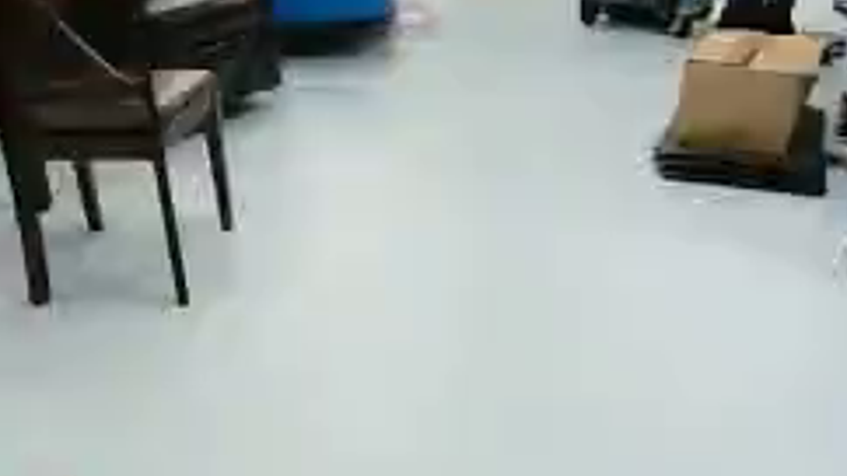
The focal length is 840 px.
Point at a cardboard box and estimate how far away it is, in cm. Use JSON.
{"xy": [747, 78], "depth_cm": 271.0}
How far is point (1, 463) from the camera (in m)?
1.463
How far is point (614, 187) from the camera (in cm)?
265.3
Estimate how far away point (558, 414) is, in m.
1.609
